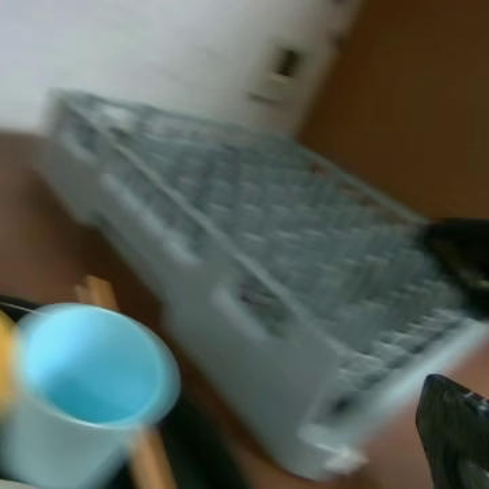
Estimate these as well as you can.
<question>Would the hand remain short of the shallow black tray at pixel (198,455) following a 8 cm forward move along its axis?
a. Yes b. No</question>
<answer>a</answer>
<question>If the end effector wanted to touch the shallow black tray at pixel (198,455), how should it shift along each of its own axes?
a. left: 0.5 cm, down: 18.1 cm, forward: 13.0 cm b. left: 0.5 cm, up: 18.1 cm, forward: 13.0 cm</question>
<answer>a</answer>
